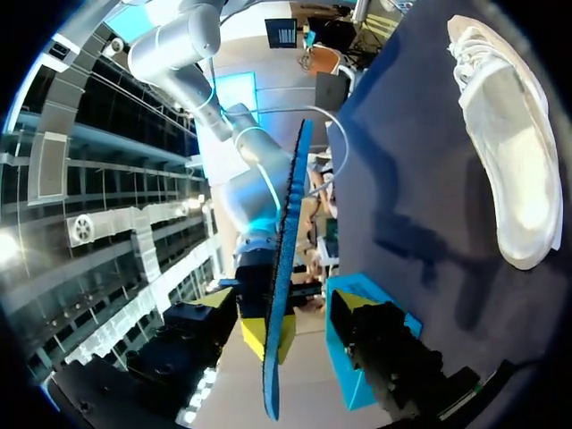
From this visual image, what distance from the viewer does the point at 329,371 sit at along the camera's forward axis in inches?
57.27

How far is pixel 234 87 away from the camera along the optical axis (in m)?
1.445

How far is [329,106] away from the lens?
1316 millimetres

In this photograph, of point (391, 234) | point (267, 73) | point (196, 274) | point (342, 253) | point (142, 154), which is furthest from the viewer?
point (196, 274)

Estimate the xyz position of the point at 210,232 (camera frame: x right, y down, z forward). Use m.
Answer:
(-2.768, 0.523, 6.703)

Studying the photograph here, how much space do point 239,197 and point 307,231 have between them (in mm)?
1970

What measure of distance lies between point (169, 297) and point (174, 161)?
13.561ft

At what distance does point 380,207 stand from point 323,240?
1.384 meters

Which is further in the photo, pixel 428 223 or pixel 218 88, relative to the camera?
pixel 218 88

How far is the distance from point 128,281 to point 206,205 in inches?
160.47

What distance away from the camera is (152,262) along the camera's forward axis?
3.817 m

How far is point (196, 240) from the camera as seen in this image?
6.346 metres

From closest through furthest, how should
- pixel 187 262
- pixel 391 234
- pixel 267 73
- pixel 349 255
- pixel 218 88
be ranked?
pixel 391 234, pixel 349 255, pixel 218 88, pixel 267 73, pixel 187 262

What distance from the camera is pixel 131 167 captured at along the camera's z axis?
3617 millimetres

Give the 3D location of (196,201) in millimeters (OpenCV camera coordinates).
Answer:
(-3228, -634, 6383)

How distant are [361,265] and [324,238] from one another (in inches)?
50.89

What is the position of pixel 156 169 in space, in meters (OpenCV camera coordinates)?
(-3.815, -1.481, 4.589)

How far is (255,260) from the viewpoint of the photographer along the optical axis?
24.3cm

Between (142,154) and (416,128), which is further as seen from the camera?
(142,154)

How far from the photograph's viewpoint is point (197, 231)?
6.439 m

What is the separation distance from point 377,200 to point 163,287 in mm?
5256

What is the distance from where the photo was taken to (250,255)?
26.1 cm

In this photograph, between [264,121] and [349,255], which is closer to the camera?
[349,255]
